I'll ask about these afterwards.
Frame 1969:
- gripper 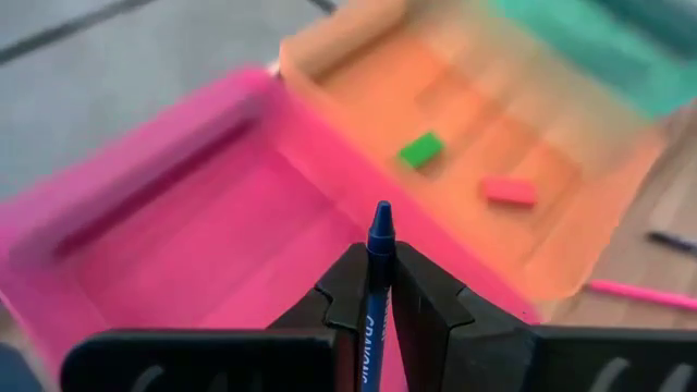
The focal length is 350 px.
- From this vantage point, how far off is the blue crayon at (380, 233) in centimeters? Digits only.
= 9.6
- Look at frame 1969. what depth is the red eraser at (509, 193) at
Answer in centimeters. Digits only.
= 29.5
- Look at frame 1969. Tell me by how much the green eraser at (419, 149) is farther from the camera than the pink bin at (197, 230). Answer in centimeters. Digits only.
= 4.7
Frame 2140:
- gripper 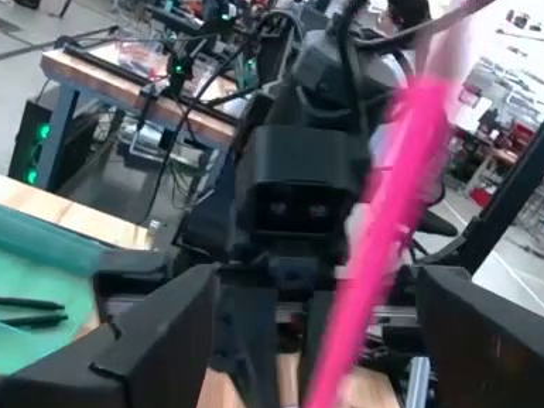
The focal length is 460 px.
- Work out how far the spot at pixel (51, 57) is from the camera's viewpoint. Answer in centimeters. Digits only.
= 154.9
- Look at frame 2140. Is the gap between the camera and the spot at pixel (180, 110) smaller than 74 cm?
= no
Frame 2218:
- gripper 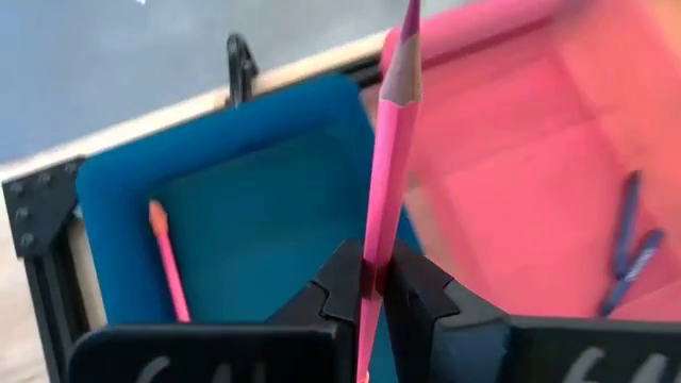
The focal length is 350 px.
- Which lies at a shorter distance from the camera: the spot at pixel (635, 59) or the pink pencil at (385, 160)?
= pink pencil at (385, 160)
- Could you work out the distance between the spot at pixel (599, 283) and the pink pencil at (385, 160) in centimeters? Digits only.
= 28.7
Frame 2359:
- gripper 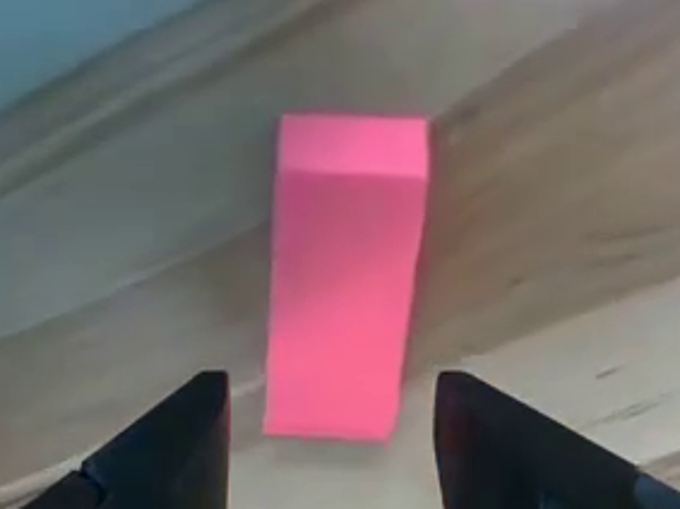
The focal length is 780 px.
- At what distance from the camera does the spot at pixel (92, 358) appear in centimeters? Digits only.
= 12.5
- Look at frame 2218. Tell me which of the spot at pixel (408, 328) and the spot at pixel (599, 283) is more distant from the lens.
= spot at pixel (599, 283)
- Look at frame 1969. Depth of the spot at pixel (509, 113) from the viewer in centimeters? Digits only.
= 34.2
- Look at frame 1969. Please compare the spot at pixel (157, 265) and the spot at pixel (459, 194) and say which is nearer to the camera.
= spot at pixel (157, 265)
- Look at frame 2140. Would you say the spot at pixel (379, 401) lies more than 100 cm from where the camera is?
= no
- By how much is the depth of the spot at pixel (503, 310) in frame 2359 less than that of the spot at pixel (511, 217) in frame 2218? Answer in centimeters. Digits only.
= 15.1
